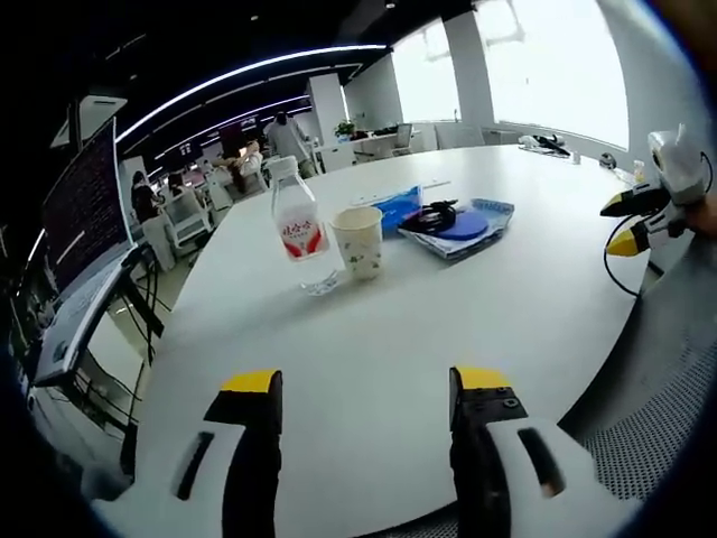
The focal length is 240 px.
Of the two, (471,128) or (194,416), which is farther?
(471,128)

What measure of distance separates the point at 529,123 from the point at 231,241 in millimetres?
2986

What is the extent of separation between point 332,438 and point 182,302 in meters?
0.407

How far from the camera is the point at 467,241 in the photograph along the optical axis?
1.124 ft

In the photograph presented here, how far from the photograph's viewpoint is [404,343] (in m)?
0.222

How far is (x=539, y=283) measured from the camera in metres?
0.242

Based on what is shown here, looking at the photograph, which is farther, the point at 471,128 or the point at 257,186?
the point at 257,186

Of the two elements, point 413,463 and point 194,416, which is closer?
point 413,463

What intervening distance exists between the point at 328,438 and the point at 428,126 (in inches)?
170.14

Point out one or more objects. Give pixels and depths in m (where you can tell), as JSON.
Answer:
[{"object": "patterned paper cup", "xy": [359, 242], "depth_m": 0.281}, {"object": "black cable", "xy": [430, 215]}, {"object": "stand", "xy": [83, 207]}, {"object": "round white table", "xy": [370, 336], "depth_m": 0.238}, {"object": "blue packet", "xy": [398, 205], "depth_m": 0.405}, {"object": "red label", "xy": [297, 228], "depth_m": 0.253}]

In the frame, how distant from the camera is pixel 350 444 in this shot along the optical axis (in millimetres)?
146

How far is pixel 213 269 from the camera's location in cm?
45.1

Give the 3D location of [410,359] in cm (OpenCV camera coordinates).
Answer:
(4.2, 8.5, 20.6)

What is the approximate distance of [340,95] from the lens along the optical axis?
4729 millimetres

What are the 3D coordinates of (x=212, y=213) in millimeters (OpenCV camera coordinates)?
(-1881, -659, 2413)

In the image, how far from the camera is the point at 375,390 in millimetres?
185

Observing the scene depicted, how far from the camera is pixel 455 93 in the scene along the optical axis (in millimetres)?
2667

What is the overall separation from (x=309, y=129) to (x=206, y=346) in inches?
240.59
